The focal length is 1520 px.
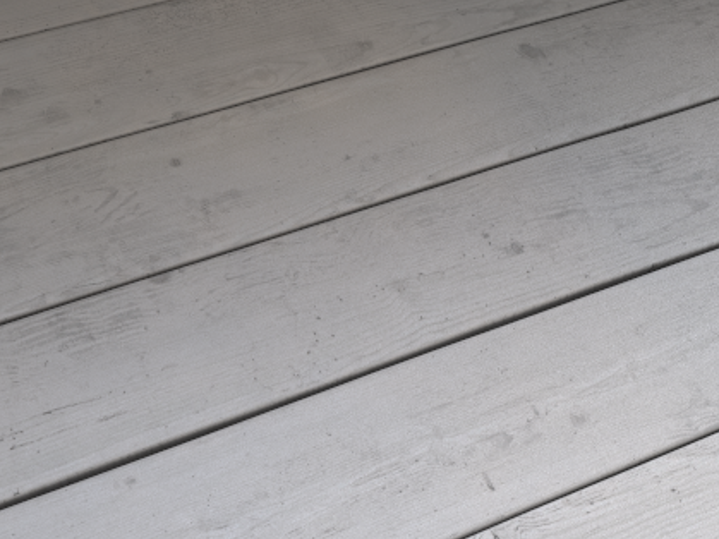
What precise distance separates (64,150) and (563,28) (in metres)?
0.54

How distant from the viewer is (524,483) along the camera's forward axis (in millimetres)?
1235

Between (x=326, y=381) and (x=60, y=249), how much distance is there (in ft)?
0.89

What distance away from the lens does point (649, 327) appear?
1.35 m

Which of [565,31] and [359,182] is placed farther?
[565,31]

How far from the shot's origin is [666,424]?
1280mm

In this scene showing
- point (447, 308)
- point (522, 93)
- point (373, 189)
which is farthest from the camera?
point (522, 93)

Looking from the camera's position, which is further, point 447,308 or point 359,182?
point 359,182

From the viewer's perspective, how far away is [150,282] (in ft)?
4.41

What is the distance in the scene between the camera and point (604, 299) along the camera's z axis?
1367 mm

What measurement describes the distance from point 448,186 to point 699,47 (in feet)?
1.17

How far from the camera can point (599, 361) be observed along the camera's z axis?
1320 millimetres

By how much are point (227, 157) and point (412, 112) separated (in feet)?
0.64

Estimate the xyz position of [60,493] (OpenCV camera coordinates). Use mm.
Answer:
(-230, 172, 1206)

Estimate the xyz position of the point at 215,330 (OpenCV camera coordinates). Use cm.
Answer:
(-12, 5, 132)

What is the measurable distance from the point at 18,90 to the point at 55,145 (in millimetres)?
86

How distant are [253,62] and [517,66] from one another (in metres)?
0.27

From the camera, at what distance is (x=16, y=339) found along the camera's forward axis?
130 cm

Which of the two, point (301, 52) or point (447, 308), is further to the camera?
point (301, 52)

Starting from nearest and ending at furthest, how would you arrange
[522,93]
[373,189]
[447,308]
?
[447,308] → [373,189] → [522,93]

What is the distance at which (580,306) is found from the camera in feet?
4.46

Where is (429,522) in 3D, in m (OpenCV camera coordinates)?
(0.06, 0.20, 1.21)

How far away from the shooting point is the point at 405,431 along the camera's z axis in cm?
126
